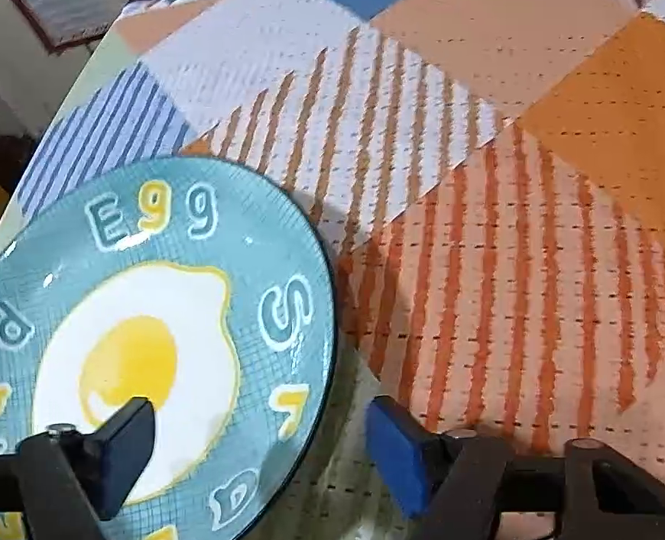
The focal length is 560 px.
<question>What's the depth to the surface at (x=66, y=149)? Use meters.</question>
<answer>About 0.347 m from the camera.</answer>
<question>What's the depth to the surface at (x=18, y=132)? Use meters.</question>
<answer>About 1.730 m from the camera.</answer>
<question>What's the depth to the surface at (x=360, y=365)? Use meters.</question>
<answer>About 0.213 m from the camera.</answer>
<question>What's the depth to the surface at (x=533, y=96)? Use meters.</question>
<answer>About 0.256 m from the camera.</answer>
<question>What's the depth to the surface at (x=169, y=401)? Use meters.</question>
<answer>About 0.219 m from the camera.</answer>
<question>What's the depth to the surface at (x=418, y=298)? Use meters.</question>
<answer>About 0.221 m from the camera.</answer>
